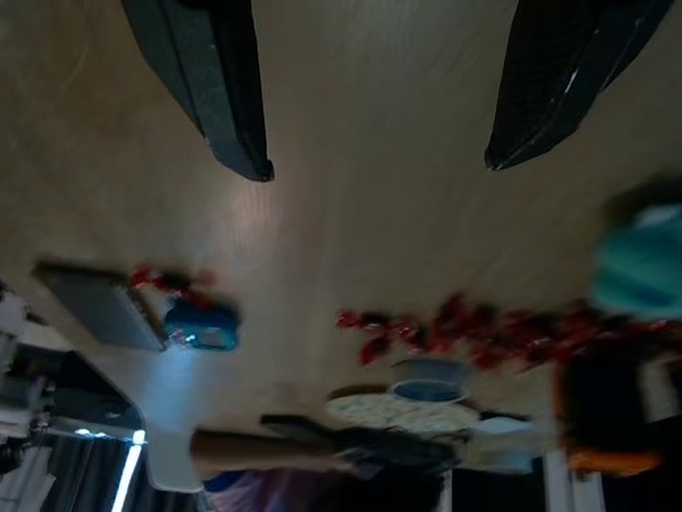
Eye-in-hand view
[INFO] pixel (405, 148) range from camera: 26.9 cm
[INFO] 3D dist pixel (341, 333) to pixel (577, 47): 44.8 cm
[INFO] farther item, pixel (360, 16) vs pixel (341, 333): pixel (341, 333)
